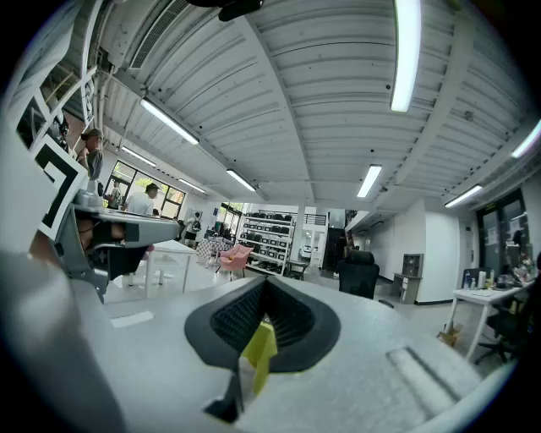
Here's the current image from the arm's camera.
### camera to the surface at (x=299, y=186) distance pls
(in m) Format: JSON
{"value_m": 3.564}

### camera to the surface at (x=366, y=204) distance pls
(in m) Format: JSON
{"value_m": 3.495}

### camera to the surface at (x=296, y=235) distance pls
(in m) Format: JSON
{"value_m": 4.006}

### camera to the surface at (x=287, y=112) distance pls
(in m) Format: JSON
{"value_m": 1.323}

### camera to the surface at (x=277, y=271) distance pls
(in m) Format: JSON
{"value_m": 3.590}

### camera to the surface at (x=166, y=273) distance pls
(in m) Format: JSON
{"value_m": 1.931}

